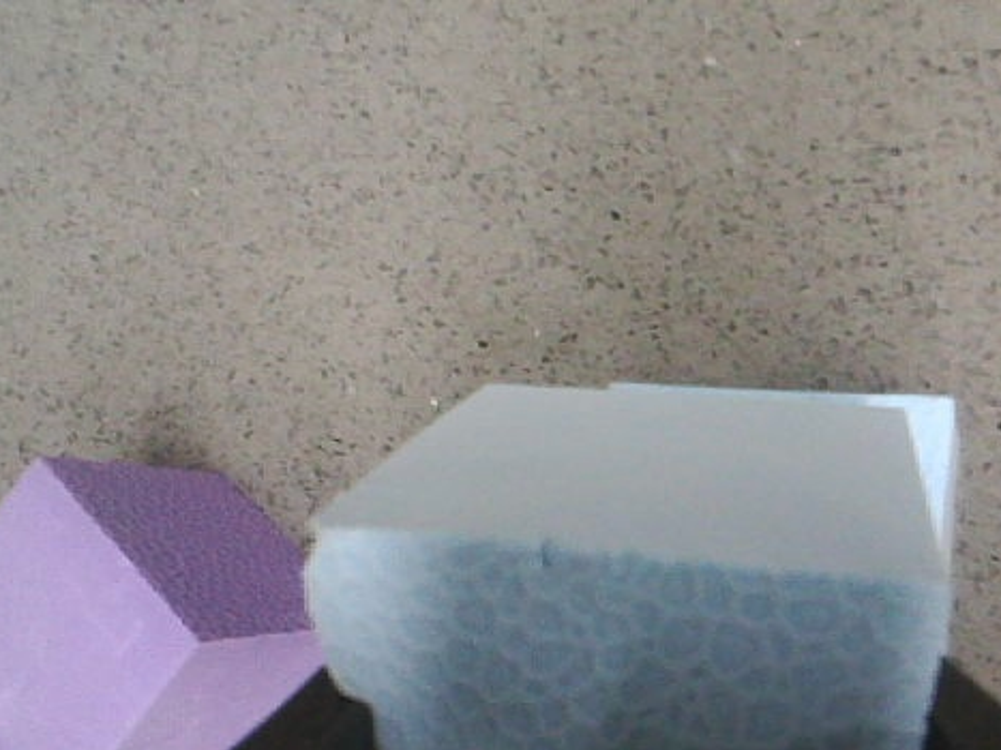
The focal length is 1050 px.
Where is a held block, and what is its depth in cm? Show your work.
Position in the image: (641, 710)
Endpoints: (369, 707), (931, 707)
Size in the image = 931 - 369 = 562 px
True size ≈ 5.0 cm
Depth = focal length * true size / size in the image = 1050 * 5.0 / 562 = 9.3 cm
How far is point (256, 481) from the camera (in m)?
0.283
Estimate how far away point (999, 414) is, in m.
0.225
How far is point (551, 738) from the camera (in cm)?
9.5
